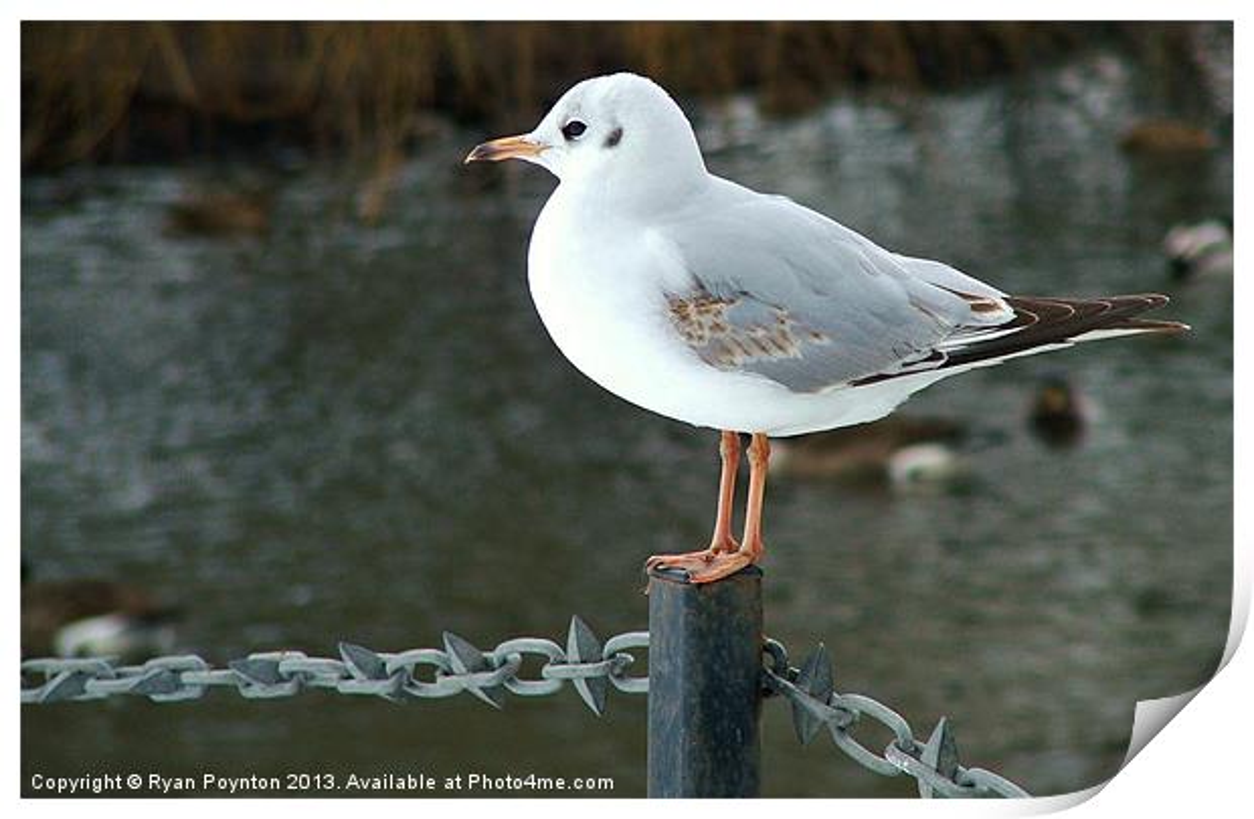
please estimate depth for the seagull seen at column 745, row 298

140.4 centimeters.

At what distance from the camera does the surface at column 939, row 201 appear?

195.6 centimeters.

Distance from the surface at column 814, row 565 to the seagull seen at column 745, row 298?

71.3 centimeters.

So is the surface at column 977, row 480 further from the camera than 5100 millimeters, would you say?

No.

